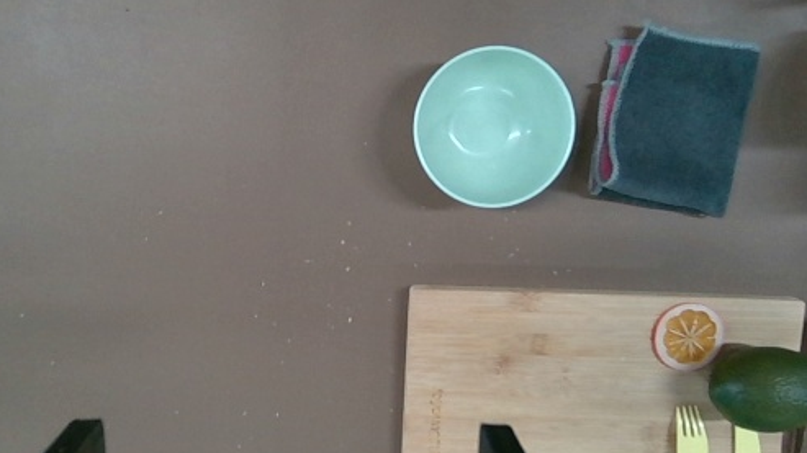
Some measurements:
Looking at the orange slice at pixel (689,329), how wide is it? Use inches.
about 2.2 inches

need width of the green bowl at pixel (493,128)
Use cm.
about 11.8 centimeters

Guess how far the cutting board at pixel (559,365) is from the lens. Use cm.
about 53.3 centimeters

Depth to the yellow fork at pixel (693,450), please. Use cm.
about 52.9 centimeters

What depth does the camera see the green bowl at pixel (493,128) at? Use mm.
about 509 millimeters

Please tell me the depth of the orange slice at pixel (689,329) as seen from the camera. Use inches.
about 20.6 inches

